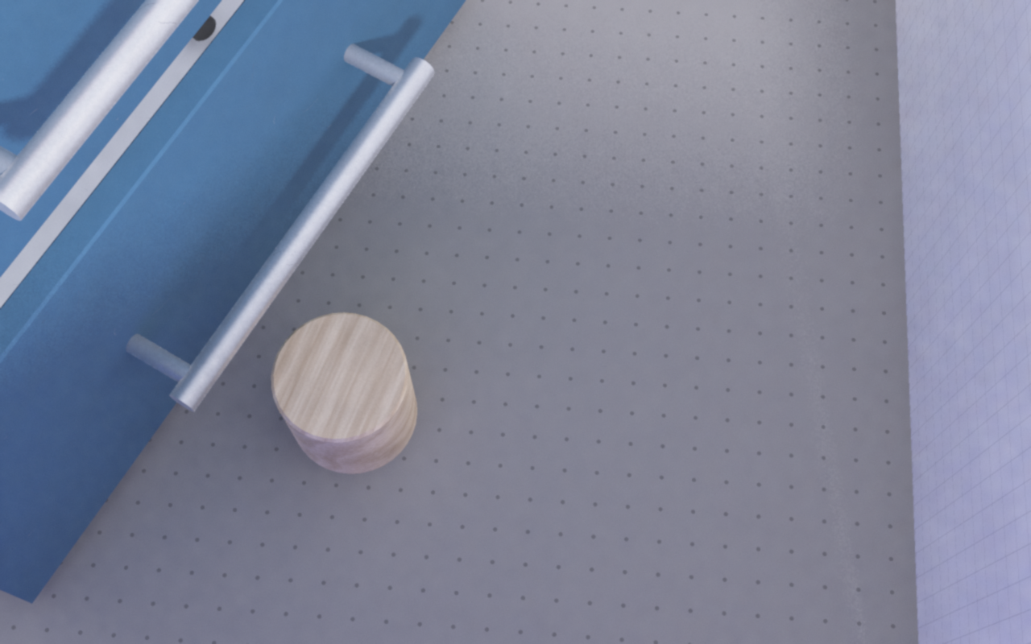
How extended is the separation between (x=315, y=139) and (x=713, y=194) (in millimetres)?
186

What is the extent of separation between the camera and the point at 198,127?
0.448 metres

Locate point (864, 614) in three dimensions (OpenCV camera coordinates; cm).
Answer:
(14.4, 12.1, 52.9)

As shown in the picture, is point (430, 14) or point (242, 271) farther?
point (430, 14)

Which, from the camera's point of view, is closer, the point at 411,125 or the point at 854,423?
the point at 854,423

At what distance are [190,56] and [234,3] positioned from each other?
3.5cm

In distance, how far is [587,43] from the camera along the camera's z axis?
2.059 feet

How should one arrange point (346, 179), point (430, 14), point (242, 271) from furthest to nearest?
1. point (430, 14)
2. point (242, 271)
3. point (346, 179)

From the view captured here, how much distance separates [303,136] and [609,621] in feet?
0.776

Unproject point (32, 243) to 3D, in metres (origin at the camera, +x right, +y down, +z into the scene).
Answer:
(-0.217, -0.035, 0.576)

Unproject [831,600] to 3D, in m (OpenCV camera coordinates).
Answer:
(0.131, 0.115, 0.531)

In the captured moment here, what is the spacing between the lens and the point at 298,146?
531 mm

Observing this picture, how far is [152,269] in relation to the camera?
47.0cm

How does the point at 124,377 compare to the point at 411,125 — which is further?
the point at 411,125

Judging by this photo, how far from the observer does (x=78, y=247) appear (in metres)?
0.421

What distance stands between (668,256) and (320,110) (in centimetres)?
17.0

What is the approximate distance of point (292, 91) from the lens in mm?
501

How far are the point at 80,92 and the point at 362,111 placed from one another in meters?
0.241

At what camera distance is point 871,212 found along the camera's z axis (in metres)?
0.595

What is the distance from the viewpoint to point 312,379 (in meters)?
0.511

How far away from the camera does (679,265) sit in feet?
1.920

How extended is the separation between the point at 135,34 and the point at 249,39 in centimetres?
10.4

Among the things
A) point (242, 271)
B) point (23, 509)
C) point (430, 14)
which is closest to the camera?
point (23, 509)
